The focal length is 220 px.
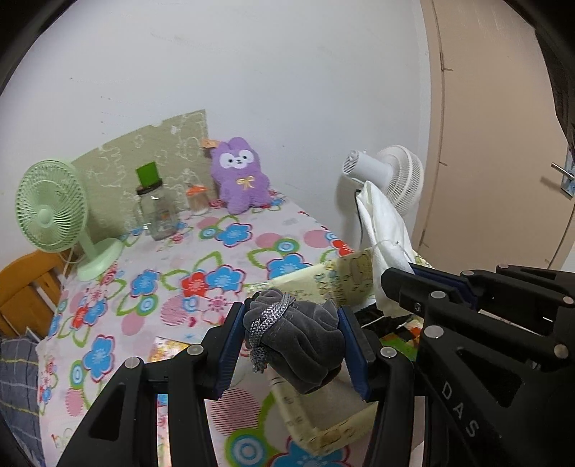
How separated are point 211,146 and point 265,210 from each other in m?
0.243

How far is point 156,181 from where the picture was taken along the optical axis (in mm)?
425

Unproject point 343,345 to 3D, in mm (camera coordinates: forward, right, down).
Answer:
(97, 26, 45)

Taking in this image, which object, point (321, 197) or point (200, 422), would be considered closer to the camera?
point (200, 422)

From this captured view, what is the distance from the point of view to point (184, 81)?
0.416 metres

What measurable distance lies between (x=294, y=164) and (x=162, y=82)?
0.506 meters

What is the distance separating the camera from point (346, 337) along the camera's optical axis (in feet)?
0.311

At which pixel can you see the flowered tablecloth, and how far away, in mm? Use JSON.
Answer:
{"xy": [151, 287], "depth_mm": 356}

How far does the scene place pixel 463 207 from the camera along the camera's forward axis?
2.748 ft

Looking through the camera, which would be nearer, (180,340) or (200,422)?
(200,422)

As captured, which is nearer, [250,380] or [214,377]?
[214,377]

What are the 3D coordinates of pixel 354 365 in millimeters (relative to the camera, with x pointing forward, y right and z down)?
(80, 26, 47)

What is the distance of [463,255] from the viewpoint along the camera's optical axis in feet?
3.027

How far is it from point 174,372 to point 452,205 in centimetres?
125.1

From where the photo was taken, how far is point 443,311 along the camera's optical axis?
0.069m

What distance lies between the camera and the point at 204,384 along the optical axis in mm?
62

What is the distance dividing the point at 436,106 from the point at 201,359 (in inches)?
49.46

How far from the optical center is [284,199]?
59.3cm
